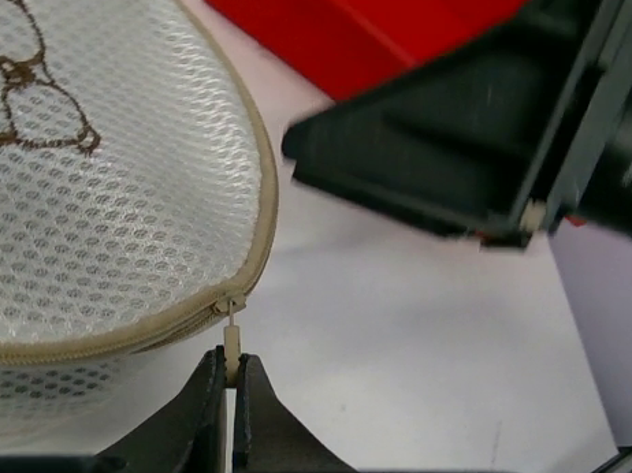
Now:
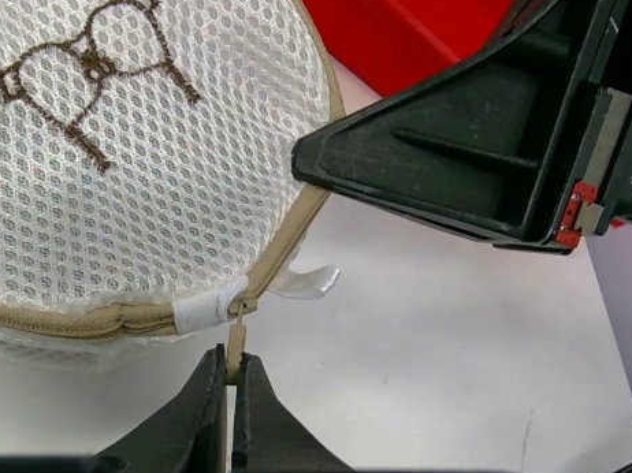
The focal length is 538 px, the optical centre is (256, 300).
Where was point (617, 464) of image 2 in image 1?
[587, 468]
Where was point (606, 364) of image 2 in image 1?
[573, 364]
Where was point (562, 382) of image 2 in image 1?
[529, 387]
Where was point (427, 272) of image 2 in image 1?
[384, 279]
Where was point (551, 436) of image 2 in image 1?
[520, 446]
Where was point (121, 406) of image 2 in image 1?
hidden
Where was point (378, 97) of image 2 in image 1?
[326, 92]
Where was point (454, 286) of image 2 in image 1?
[414, 293]
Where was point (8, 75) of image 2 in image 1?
out of view
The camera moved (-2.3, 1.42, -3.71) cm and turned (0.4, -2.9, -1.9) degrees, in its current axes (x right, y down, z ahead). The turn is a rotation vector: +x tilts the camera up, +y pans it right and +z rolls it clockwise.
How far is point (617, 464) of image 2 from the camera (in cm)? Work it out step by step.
Match in image 1: (587, 468)
Lens distortion: small
With the camera's turn undone = (587, 468) rotated by (-0.4, 2.9, 1.9) degrees = (620, 490)
Disparity in y = 490 − 464 = 26 px
Pixels from centre = 490 − 300 = 190 px
Depth = (focal length × move down − pixels from centre × move ahead) ÷ disparity = (538 × 1.42 − 190 × (-3.71)) ÷ 26 = (763.96 − (-704.9)) ÷ 26 = 1468.86 ÷ 26 = 56.5 cm
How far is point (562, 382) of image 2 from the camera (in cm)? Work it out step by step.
Match in image 1: (529, 387)
Lens distortion: small
With the camera's turn undone = (529, 387) rotated by (-0.4, 2.9, 1.9) degrees = (561, 403)
Disparity in y = 403 − 382 = 21 px
Pixels from centre = 403 − 300 = 103 px
Depth = (focal length × move down − pixels from centre × move ahead) ÷ disparity = (538 × 1.42 − 103 × (-3.71)) ÷ 21 = (763.96 − (-382.13)) ÷ 21 = 1146.09 ÷ 21 = 54.6 cm
